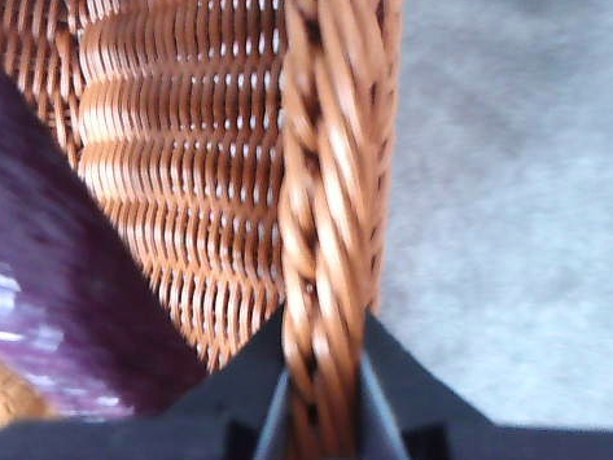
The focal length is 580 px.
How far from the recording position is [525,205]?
0.208 m

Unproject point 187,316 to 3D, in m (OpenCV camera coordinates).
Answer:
(-0.036, 0.026, 0.179)

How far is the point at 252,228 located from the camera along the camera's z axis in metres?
0.166

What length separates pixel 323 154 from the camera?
8.9 centimetres

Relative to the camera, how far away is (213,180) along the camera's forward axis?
0.174 m

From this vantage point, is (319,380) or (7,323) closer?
(319,380)

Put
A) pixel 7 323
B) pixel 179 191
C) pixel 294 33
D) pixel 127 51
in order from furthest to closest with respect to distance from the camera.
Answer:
pixel 127 51 → pixel 179 191 → pixel 7 323 → pixel 294 33

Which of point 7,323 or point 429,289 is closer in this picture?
point 7,323

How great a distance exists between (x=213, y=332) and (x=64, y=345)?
6.3 centimetres

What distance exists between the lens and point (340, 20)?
85 mm

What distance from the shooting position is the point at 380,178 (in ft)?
0.340

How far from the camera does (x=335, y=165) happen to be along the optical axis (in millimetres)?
89

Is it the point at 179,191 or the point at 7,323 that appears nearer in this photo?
the point at 7,323

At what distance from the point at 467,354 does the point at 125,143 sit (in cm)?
14.5

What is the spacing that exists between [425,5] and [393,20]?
0.140 meters

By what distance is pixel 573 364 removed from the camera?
0.200 m

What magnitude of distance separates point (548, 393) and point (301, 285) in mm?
147

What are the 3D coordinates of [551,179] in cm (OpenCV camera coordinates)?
(8.6, -1.8, 20.3)

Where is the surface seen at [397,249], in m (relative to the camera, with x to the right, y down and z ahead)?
(0.037, 0.008, 0.238)

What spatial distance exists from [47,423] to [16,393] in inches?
4.73

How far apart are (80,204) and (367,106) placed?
0.226 ft

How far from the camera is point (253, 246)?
0.165 m

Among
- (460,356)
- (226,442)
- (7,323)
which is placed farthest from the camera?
(460,356)
